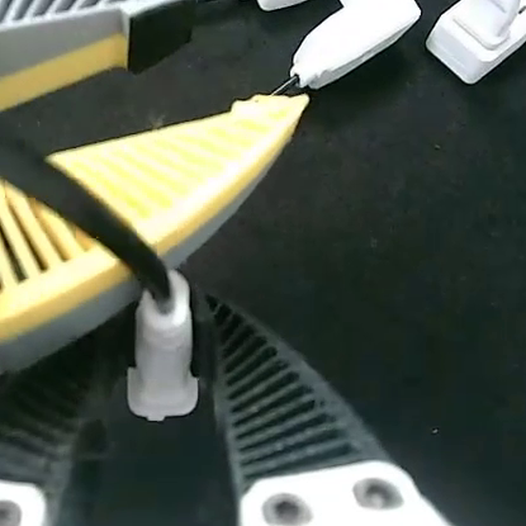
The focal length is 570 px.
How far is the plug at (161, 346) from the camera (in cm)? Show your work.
Physical size ≈ 1.1 cm
Opposite edges: (134, 346), (192, 346)
Size in pixels = 192 - 134 = 58 px
Distance from the camera = focal length * physical size / size in pixels = 570 * 1.1 / 58 = 10.8 cm
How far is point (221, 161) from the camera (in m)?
0.091
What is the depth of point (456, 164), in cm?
24.5
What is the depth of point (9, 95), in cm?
10.3
